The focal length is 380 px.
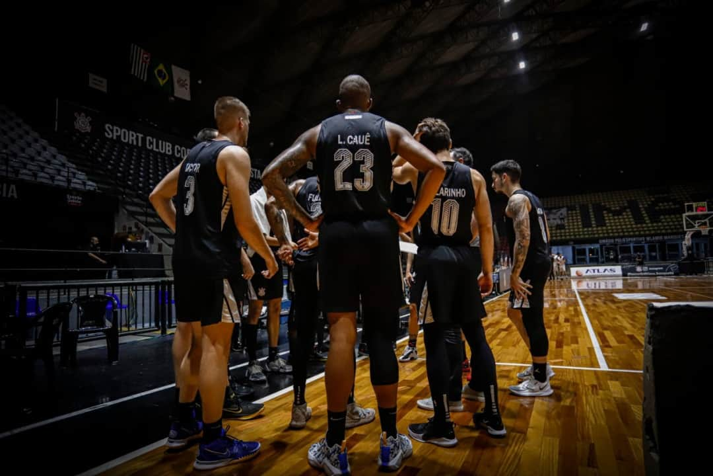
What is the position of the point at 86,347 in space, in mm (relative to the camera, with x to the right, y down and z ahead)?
(-3608, 1458, 5055)

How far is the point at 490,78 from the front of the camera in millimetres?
19156

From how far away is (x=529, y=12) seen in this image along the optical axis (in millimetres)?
15680

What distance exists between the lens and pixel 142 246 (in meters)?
8.61

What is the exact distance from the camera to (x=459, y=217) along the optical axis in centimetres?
221

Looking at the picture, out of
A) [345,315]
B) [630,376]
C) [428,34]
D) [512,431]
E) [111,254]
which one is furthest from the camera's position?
[428,34]

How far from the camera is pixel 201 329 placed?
203 centimetres

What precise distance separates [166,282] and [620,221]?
28.0 meters

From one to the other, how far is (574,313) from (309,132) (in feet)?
24.0

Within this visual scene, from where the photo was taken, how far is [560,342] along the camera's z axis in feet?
15.6

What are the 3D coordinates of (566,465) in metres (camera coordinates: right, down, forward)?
(0.96, 1.04, 1.73)

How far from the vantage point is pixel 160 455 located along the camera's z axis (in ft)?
6.42

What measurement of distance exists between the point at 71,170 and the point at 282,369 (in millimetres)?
11077

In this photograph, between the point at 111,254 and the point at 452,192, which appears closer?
the point at 452,192

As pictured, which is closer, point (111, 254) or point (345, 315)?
point (345, 315)

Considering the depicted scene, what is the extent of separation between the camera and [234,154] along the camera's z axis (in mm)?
1927

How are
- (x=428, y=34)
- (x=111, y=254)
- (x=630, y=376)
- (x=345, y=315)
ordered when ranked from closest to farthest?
(x=345, y=315) < (x=630, y=376) < (x=111, y=254) < (x=428, y=34)

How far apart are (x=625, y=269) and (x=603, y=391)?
20986 mm

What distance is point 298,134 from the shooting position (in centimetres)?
1708

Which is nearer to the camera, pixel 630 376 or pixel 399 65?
pixel 630 376

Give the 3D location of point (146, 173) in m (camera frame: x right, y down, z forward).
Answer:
(-6.77, -2.07, 12.19)

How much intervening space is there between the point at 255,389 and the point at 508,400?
1.97 m

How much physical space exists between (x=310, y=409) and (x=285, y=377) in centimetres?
105
